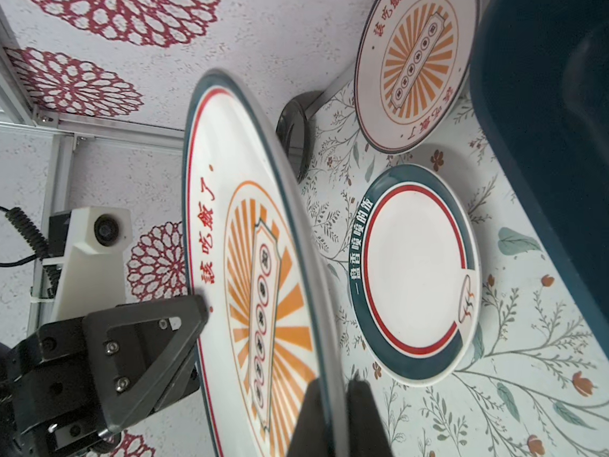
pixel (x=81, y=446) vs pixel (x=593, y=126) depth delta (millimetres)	54
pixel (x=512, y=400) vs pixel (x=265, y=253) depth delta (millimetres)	88
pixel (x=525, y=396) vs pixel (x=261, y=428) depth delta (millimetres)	54
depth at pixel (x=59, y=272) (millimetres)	273
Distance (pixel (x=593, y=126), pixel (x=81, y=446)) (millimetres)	335
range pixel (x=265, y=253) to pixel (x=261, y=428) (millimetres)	81
